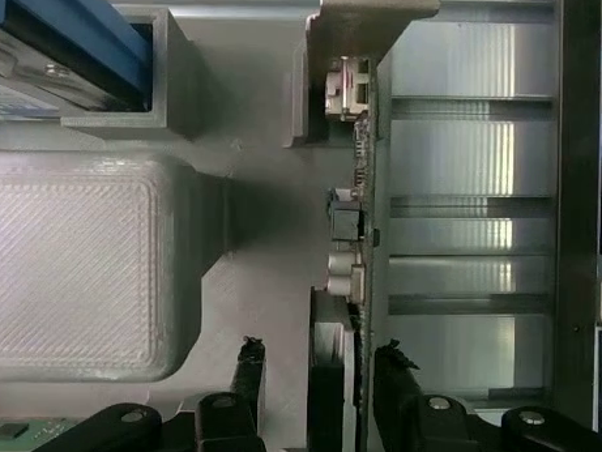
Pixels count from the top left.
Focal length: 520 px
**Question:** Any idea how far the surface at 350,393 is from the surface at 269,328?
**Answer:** 80 millimetres.

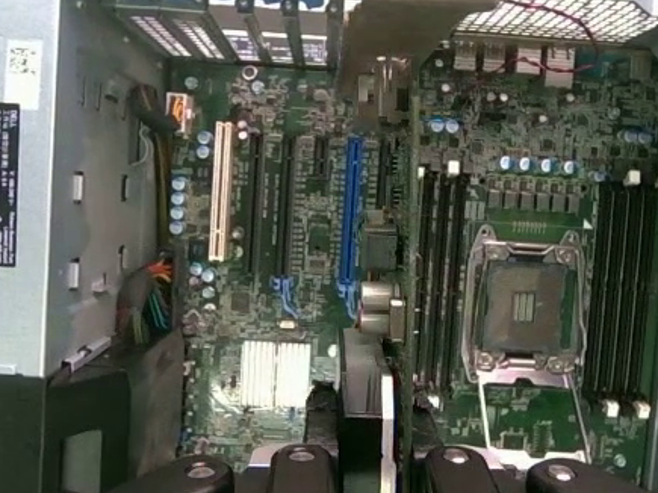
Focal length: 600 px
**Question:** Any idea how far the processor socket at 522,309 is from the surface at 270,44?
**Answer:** 226 millimetres.

